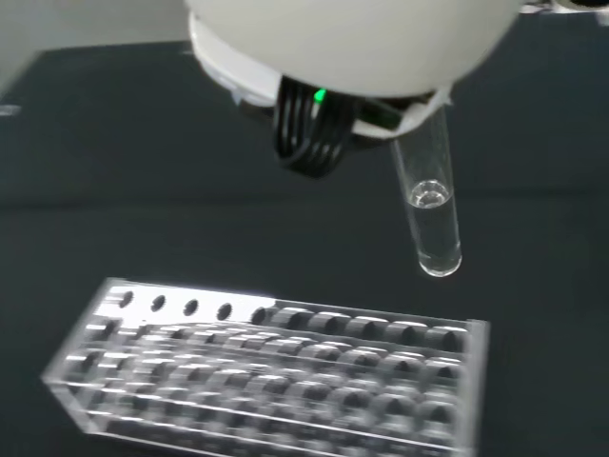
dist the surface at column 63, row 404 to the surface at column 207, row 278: 6 in
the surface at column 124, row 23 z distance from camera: 41 in
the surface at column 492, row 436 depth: 15 in
